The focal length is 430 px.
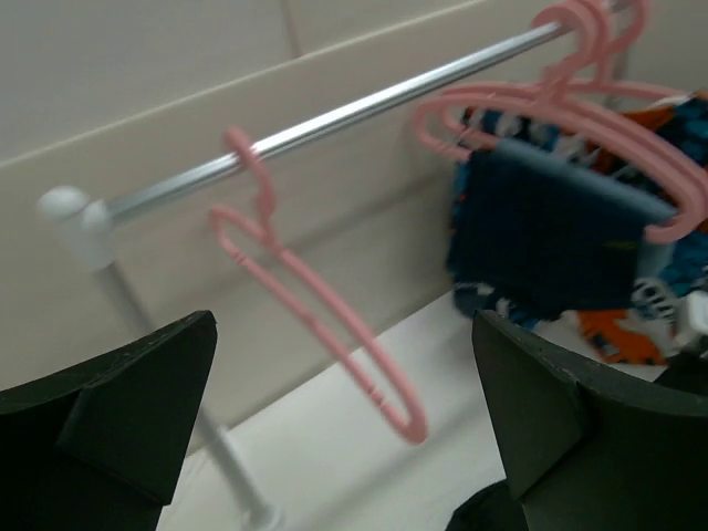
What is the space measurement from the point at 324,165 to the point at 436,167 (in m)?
0.238

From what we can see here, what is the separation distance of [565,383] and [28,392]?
103 millimetres

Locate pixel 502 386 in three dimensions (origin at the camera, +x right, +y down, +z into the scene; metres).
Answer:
(0.040, 0.032, 0.119)

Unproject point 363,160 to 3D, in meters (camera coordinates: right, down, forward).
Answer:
(0.010, -0.175, 0.683)

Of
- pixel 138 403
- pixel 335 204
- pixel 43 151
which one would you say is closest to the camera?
pixel 138 403

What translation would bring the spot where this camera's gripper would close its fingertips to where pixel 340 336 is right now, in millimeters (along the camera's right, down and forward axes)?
(-28, 112, 709)

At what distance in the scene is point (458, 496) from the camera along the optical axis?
643mm

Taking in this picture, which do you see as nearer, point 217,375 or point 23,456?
point 23,456

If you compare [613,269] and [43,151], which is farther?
[613,269]

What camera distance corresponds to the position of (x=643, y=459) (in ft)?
0.200

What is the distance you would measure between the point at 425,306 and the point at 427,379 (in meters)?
0.186

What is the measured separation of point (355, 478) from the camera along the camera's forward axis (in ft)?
2.243

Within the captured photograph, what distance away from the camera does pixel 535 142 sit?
2.170ft

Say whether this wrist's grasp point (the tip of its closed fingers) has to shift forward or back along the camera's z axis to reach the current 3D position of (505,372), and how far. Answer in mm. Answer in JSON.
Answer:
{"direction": "back", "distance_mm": 33}

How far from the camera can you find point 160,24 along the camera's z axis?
452 mm

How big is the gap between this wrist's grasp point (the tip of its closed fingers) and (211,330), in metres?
0.045

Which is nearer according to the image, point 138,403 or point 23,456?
point 23,456

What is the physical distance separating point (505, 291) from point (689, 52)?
19.19 inches

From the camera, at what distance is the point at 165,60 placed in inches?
18.46

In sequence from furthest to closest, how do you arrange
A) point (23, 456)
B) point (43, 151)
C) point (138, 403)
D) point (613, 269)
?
point (613, 269)
point (43, 151)
point (138, 403)
point (23, 456)

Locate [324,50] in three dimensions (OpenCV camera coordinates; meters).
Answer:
(-0.042, -0.287, 0.557)

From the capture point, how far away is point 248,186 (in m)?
0.590

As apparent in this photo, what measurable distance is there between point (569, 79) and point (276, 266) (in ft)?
1.551

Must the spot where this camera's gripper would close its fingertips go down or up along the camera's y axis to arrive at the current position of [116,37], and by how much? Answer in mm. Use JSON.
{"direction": "up", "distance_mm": 256}

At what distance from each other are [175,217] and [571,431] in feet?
1.828

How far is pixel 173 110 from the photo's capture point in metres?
0.494

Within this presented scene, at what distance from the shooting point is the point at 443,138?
743mm
